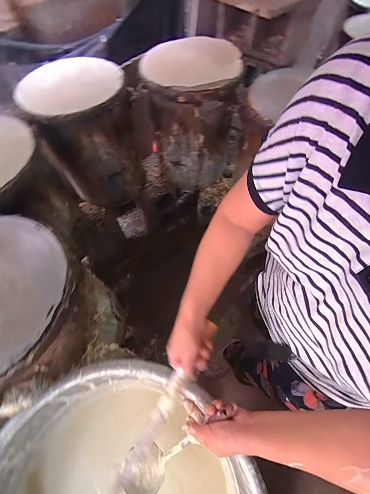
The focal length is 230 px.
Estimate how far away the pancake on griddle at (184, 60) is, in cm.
88.7
